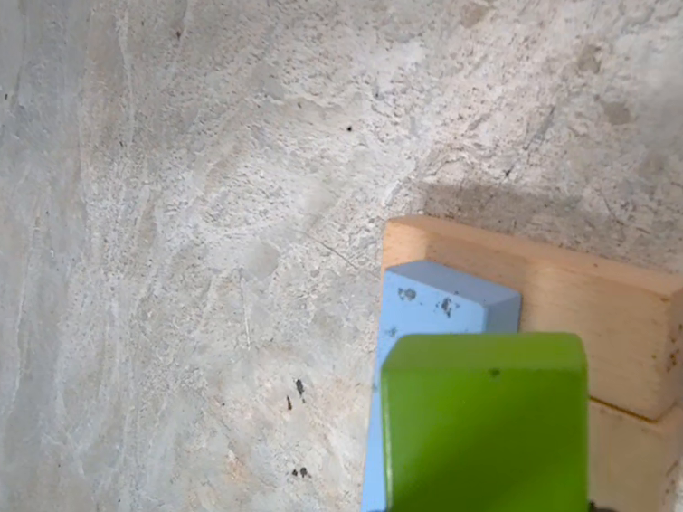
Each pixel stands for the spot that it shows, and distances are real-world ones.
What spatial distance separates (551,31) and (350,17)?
68 millimetres

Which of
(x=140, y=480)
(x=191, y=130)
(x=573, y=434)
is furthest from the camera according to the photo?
(x=140, y=480)

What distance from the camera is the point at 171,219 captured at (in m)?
0.26

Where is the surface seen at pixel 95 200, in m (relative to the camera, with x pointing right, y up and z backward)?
(-0.104, 0.025, -0.309)

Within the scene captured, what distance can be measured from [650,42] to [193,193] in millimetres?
180

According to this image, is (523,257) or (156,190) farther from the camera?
(156,190)

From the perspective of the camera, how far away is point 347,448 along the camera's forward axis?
0.20m

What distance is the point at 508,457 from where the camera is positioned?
84 mm

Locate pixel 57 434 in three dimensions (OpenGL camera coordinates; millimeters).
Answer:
(-135, -82, -364)

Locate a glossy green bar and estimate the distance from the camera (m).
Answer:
[485, 508], 0.086 m

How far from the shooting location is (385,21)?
0.17 m

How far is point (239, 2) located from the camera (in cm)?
21.7

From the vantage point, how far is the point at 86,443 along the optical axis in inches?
13.36

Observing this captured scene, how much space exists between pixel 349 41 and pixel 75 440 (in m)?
0.25

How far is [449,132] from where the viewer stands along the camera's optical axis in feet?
0.51

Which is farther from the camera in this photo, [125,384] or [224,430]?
[125,384]

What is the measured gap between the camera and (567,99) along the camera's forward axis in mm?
129

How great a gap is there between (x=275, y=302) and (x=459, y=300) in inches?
4.15
